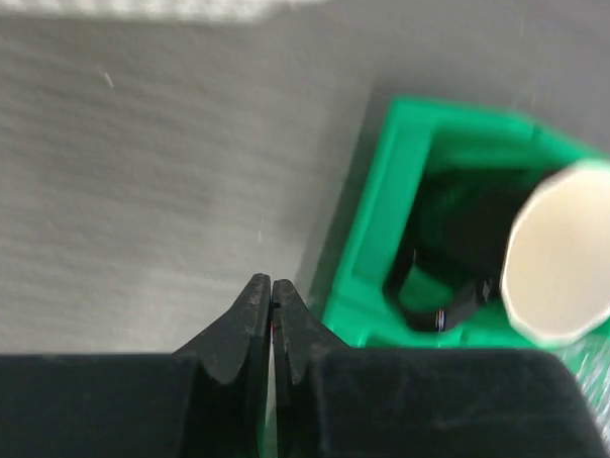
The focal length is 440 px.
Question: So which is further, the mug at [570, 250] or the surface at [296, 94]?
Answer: The surface at [296, 94].

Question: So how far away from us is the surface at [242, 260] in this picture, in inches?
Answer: 10.5 inches.

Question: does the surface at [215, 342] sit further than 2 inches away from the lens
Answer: Yes.

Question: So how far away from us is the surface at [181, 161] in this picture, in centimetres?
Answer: 24.3 centimetres.

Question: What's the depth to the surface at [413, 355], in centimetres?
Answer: 3.5 centimetres.

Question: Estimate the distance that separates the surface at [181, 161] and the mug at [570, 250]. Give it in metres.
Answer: 0.202 metres.

